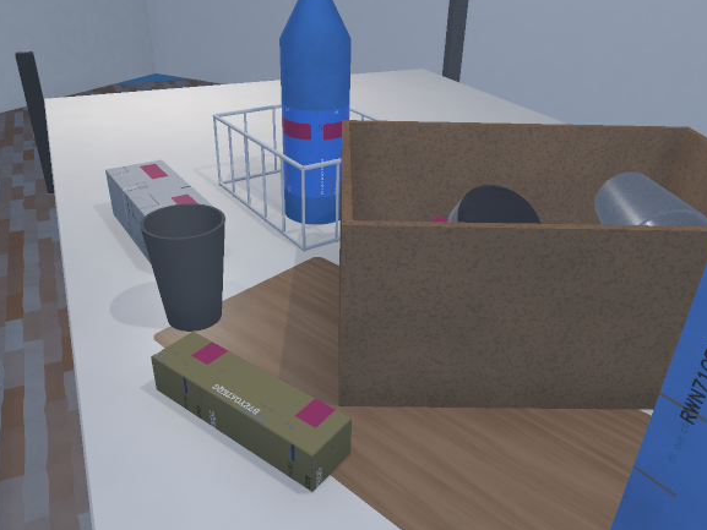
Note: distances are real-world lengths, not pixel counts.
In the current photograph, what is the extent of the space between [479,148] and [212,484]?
0.437 metres

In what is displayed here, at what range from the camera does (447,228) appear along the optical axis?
0.425 meters

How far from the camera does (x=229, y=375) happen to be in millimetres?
480

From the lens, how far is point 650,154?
0.666 meters

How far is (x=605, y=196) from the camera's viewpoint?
1.980 feet

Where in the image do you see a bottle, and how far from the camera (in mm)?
[314,98], 724 mm

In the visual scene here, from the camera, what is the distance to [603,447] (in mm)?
476

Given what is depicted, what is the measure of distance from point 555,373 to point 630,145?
31.0 centimetres

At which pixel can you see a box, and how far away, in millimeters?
[255, 409], 448 millimeters

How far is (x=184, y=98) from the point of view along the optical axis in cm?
136.0

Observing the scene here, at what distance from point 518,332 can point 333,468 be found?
176 mm

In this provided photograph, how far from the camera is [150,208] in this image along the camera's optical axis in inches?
26.91

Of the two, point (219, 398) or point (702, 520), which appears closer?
point (702, 520)

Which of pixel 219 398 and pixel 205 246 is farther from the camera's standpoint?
pixel 205 246

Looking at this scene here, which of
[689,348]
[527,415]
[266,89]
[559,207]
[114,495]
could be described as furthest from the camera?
[266,89]

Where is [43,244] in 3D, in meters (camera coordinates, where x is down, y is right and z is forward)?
(-0.080, -1.185, 2.279)

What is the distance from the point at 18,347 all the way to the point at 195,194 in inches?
51.90

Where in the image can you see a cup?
(188, 262)

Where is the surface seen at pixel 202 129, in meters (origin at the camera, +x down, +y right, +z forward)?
(-0.266, -0.294, 1.164)

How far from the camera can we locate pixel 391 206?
69.2cm
